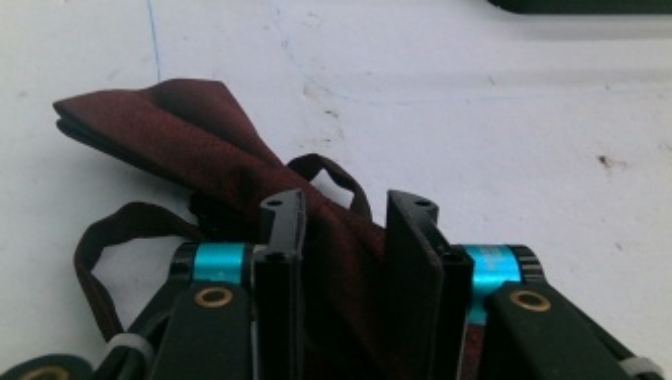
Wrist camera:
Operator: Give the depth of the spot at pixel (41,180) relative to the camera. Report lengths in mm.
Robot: 120 millimetres
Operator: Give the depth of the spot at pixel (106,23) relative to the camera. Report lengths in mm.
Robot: 169 millimetres
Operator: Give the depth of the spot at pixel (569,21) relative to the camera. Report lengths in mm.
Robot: 262 millimetres
